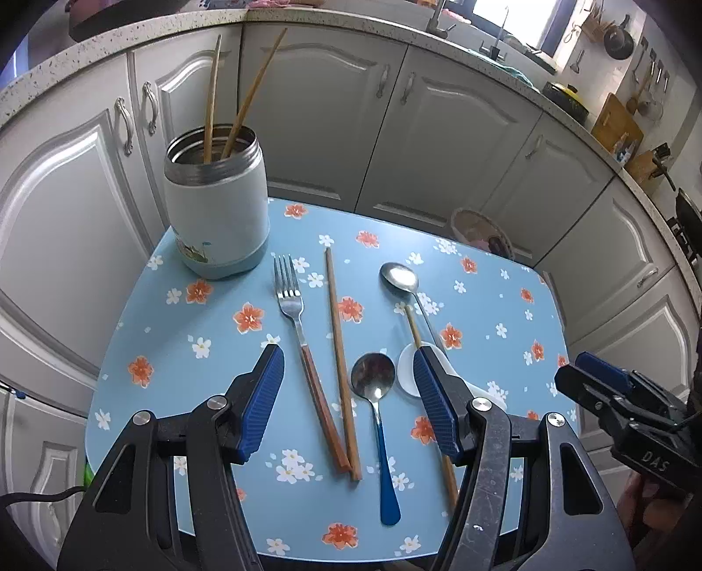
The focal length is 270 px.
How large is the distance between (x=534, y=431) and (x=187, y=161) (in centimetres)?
29.4

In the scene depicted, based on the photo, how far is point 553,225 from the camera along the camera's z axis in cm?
88.8

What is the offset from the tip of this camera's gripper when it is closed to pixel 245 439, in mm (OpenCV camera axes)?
(-30, 10, -64)

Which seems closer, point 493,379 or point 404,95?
point 493,379

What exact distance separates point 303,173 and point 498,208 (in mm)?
743

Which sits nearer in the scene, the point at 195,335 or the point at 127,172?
the point at 195,335

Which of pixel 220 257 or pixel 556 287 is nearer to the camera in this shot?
pixel 220 257

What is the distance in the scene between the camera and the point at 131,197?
0.35 m

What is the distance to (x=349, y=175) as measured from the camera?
34.48 inches

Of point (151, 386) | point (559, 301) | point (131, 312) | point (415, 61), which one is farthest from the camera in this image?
point (559, 301)

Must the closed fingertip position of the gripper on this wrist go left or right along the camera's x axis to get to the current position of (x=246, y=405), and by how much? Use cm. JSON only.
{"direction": "left", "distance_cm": 3.2}

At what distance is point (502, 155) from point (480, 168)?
9.4cm

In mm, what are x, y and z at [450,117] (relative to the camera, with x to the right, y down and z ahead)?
(305, -501, 643)

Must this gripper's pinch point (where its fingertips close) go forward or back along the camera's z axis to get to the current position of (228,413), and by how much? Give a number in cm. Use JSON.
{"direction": "back", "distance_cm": 5.9}

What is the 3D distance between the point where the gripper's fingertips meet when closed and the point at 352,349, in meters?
0.12

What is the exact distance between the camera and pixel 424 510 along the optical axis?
173 millimetres

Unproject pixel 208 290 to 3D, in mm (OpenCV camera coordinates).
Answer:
(-141, 4, 249)

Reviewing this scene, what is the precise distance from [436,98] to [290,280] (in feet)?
2.29

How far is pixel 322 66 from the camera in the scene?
1.831ft

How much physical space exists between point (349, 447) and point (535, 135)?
0.96 metres

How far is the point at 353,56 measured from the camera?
0.53 metres

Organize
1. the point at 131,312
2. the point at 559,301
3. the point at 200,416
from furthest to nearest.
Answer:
1. the point at 559,301
2. the point at 131,312
3. the point at 200,416

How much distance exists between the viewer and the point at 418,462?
200mm

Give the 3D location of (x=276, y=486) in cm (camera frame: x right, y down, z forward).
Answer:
(-5.7, 15.8, 16.8)

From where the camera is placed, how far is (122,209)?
0.34 metres

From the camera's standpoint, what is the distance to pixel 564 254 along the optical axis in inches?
36.00

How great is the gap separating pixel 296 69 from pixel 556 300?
4.294 ft
